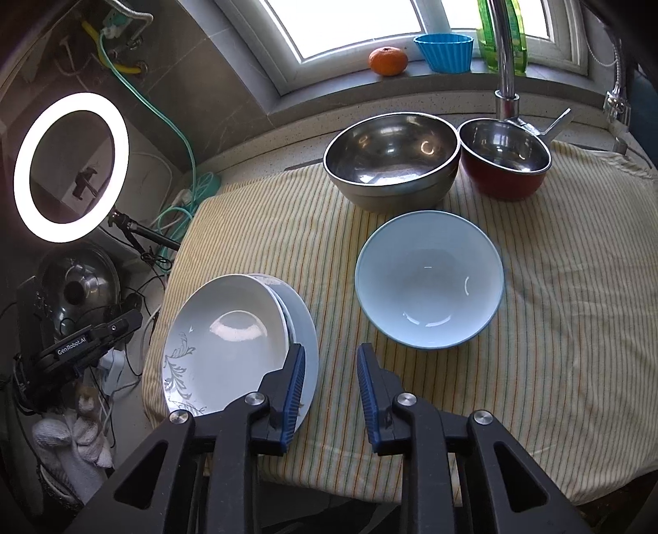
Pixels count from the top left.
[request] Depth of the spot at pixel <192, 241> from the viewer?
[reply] roughly 424 mm
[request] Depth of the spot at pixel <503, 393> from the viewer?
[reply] roughly 159 mm
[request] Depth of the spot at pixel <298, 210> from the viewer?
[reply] roughly 337 mm
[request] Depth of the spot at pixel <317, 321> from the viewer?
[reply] roughly 256 mm
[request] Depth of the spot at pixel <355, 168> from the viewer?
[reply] roughly 271 mm
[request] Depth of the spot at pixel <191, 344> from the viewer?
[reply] roughly 271 mm
